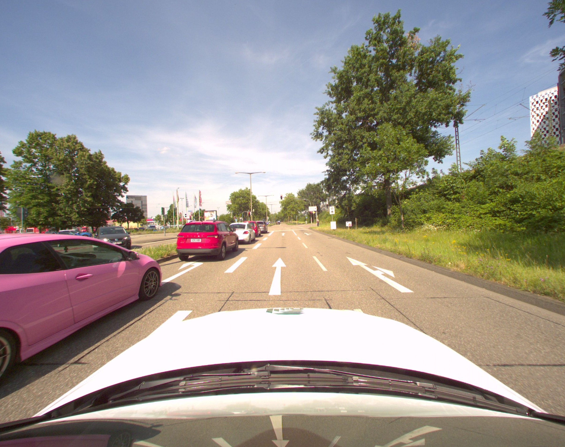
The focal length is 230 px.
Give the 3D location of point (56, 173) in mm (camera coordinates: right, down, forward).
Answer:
(-48334, -10537, 48603)

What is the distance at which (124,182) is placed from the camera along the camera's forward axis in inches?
2387

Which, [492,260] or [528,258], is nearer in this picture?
[492,260]

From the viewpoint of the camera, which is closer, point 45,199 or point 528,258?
point 528,258

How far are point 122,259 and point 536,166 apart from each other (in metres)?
20.1

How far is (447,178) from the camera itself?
18.7 metres

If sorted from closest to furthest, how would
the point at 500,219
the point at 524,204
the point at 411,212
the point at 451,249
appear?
1. the point at 451,249
2. the point at 524,204
3. the point at 500,219
4. the point at 411,212

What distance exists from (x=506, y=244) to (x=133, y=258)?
11359 millimetres

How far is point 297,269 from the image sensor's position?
7.25 metres

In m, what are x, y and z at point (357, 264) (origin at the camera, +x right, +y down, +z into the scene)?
(2.57, 1.37, 7.84)

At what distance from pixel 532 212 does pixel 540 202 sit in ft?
2.38

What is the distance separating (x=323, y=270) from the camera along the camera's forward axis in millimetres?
6974

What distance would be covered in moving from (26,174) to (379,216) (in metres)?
68.3

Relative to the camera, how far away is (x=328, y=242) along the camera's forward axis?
16130 millimetres

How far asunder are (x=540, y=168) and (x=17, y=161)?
78.1 metres

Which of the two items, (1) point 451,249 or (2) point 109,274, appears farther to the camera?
(1) point 451,249

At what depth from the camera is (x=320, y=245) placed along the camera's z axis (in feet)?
45.4

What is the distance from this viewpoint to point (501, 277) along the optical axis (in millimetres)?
4881

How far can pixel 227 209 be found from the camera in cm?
7888

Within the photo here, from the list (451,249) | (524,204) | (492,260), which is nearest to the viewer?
(492,260)

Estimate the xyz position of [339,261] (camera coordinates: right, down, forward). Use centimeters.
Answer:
(210, 137, 843)

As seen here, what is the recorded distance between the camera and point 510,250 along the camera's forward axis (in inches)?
296

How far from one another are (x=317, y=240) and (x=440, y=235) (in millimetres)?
7781
